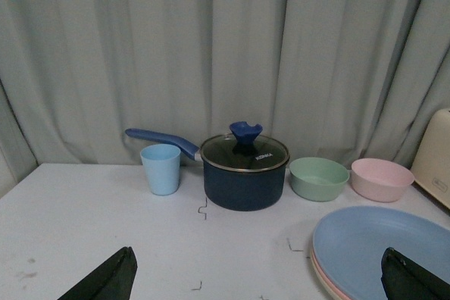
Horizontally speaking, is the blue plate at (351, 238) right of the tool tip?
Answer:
Yes
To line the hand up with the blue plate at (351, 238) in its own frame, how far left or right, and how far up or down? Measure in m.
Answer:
Right by 0.197 m, down by 0.247 m
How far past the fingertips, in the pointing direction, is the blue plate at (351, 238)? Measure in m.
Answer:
0.302 m
